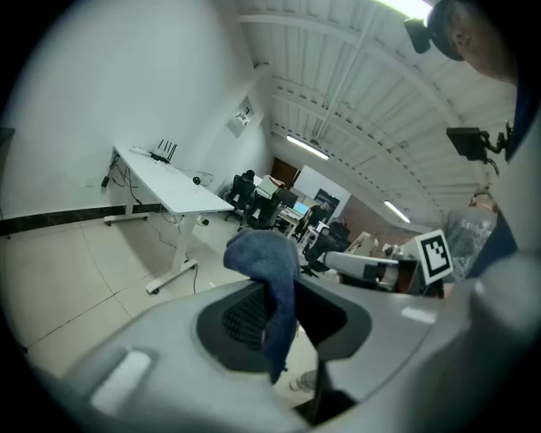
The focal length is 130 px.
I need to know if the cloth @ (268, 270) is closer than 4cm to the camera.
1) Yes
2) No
2
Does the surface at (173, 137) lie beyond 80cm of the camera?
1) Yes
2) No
1
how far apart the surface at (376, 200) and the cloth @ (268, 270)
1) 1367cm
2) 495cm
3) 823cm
2
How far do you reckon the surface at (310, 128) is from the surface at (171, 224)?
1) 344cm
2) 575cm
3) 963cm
1
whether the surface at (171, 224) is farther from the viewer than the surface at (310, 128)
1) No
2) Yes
1
